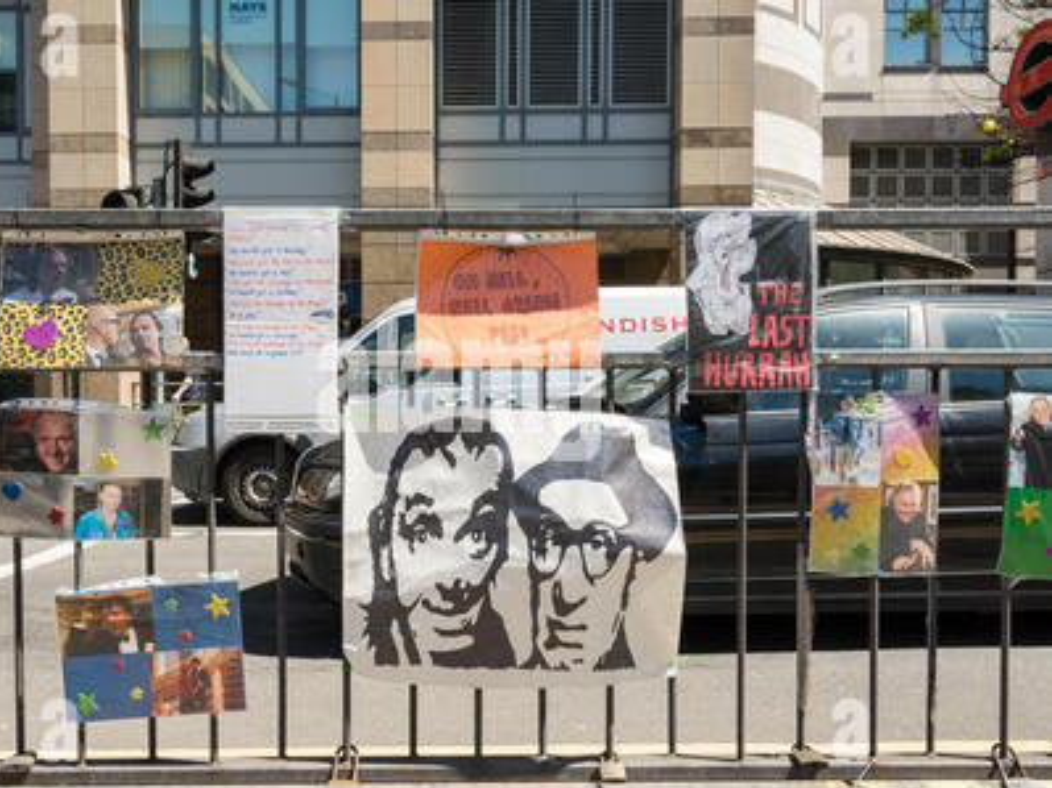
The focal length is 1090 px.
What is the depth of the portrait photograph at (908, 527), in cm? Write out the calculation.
Opposite edges: (910, 482), (907, 573)
True size ≈ 29.3 cm
Size in the image = √((910 − 907)² + (573 − 482)²) = 91 px
Depth = focal length × true size / size in the image = 1090 × 29.3 / 91 = 351.0 cm
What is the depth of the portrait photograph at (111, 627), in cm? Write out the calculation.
Opposite edges: (57, 623), (154, 623)
True size ≈ 30.5 cm
Size in the image = 154 − 57 = 97 px
Depth = focal length × true size / size in the image = 1090 × 30.5 / 97 = 342.7 cm
